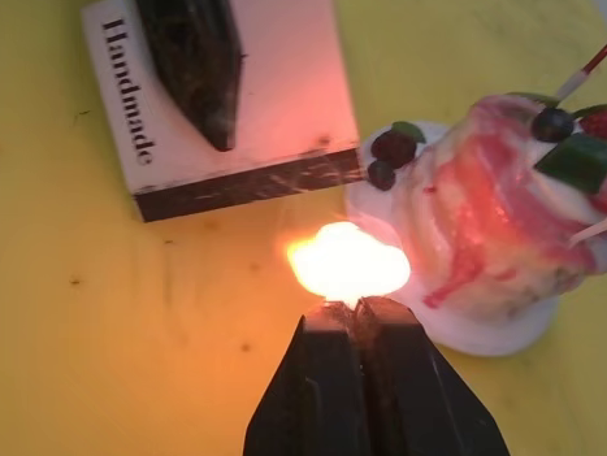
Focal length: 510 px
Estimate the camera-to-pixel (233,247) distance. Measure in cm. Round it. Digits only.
20
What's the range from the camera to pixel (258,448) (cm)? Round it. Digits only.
6
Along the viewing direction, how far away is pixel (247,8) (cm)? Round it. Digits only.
15
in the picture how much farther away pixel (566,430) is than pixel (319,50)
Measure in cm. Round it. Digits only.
8
